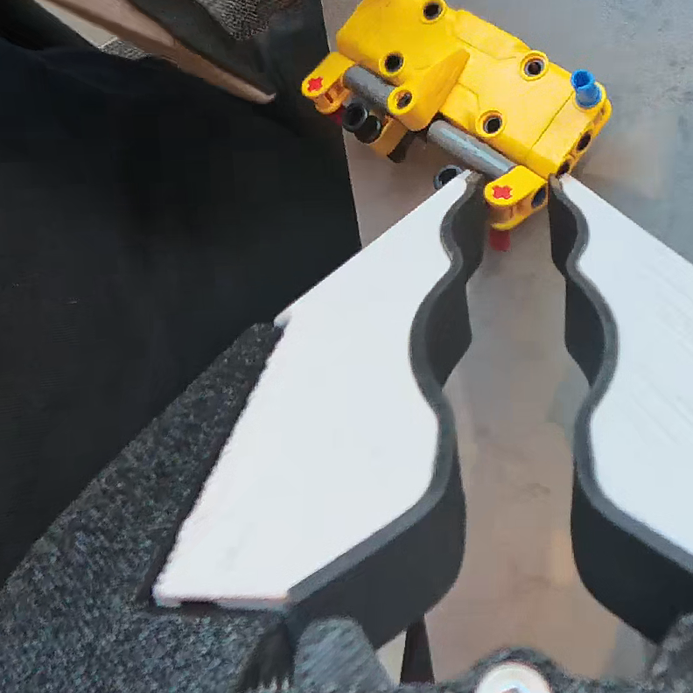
How far off is the assembly near x=461, y=79 from whoever took this picture, in cm? A rough figure will do. Reply in plain English. -> Approximately 15 centimeters.
I want to know how far pixel x=391, y=438 is from the camera. Use cm. A rough figure will do. Reply in plain English. -> 8 centimeters, roughly.
For my depth test, please say which of pixel x=443, y=78 and pixel x=279, y=136 is the farther object. Reply in plain English. -> Pixel x=279, y=136 is deeper.
how far pixel x=443, y=78 from pixel x=279, y=136
Use cm. A rough figure will do. Reply in plain English. -> Roughly 15 centimeters in a straight line.
Estimate the camera's range to pixel x=685, y=285. Use cm. A rough figure will do. Reply in plain English. -> Estimated at 9 centimeters.
distance camera pixel x=432, y=255
Use cm. A rough figure will do. Reply in plain English. -> I'd say 11 centimeters.
camera to pixel x=423, y=82 longer than camera to pixel x=5, y=139? -> No
